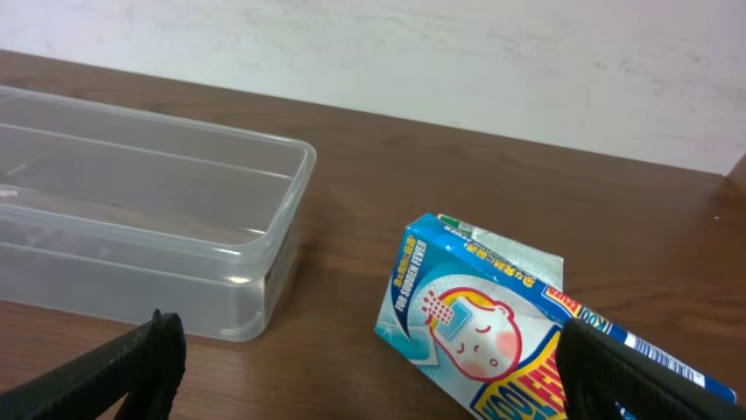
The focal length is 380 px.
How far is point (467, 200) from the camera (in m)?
0.439
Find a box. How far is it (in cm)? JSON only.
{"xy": [152, 197], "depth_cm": 32.8}
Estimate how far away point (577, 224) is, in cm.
43.2
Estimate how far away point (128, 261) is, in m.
0.217
